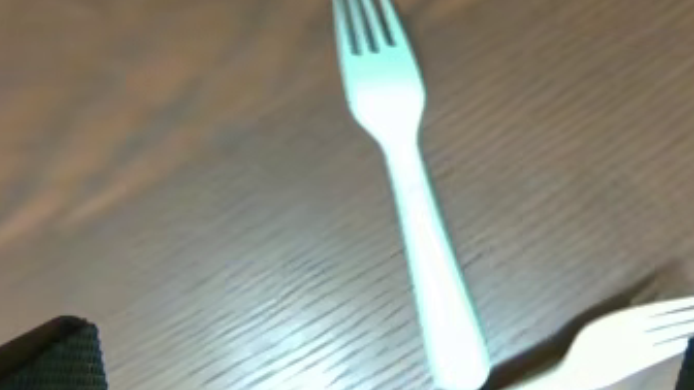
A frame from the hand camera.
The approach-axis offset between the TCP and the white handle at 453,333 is 126mm.
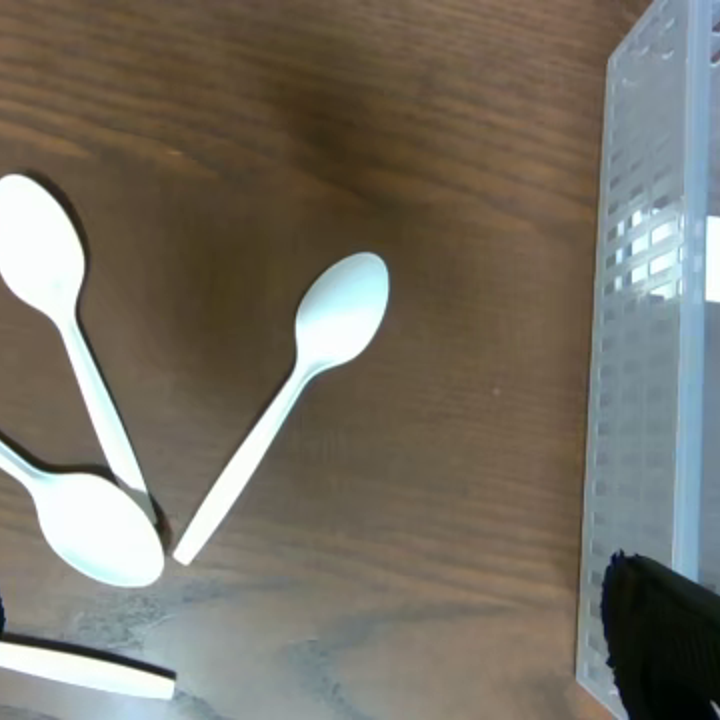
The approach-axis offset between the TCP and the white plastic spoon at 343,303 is 219mm.
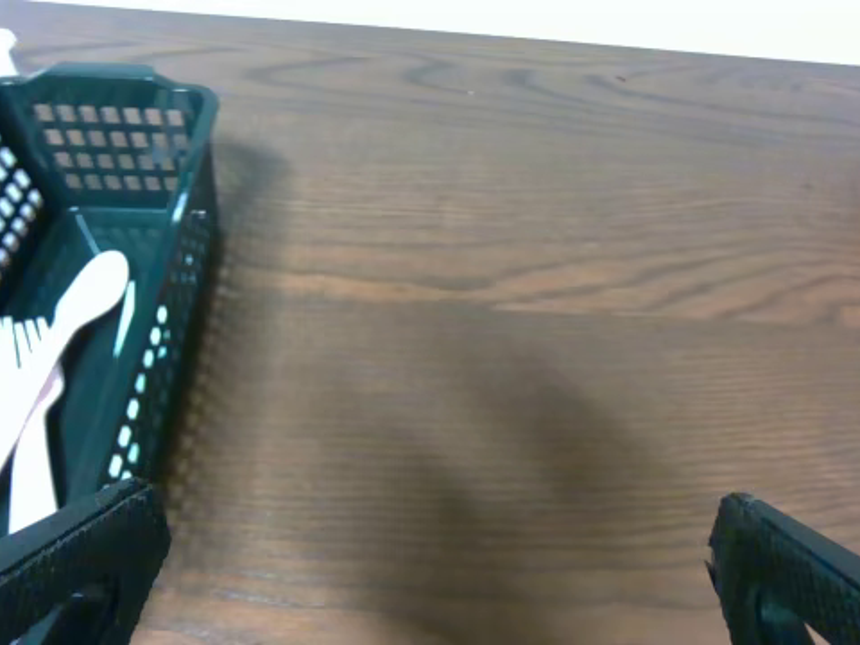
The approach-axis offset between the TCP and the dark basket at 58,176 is 281mm.
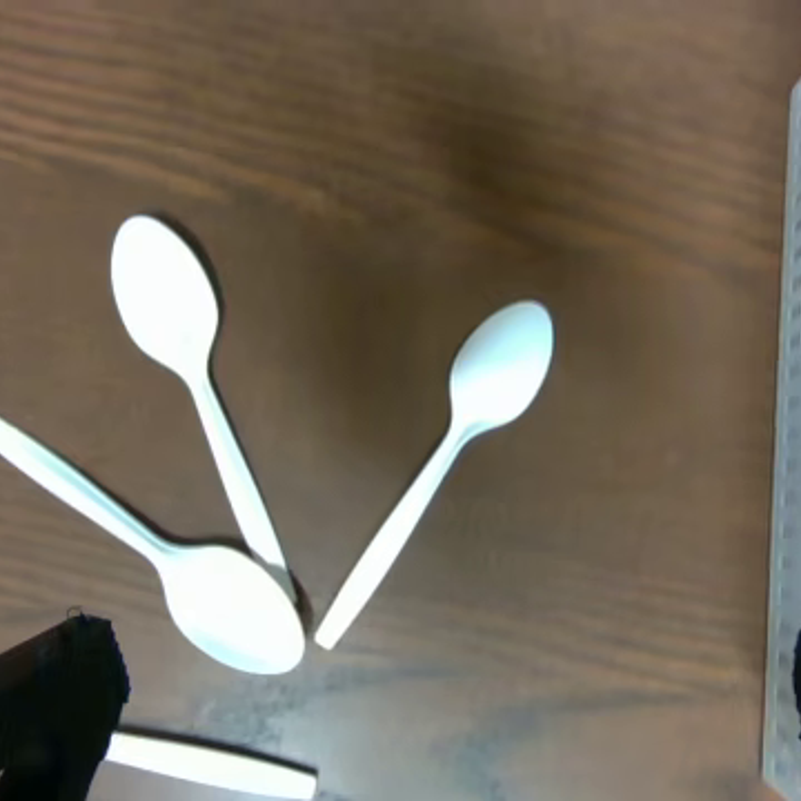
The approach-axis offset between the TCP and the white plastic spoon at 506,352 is 220mm.
